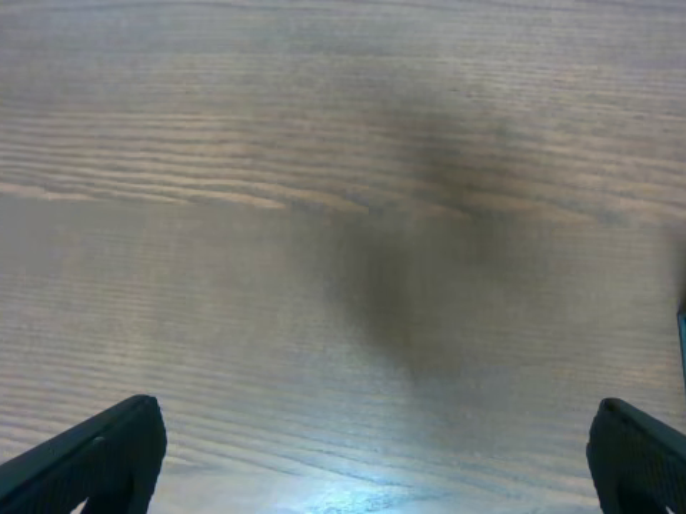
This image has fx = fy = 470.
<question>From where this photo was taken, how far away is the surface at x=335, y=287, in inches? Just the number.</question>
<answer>12.8</answer>
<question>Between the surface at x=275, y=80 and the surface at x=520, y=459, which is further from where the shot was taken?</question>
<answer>surface at x=275, y=80</answer>
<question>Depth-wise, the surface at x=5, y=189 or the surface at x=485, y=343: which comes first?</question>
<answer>surface at x=485, y=343</answer>
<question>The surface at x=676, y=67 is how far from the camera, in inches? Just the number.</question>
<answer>13.5</answer>
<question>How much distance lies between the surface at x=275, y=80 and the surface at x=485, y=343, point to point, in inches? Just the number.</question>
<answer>10.6</answer>
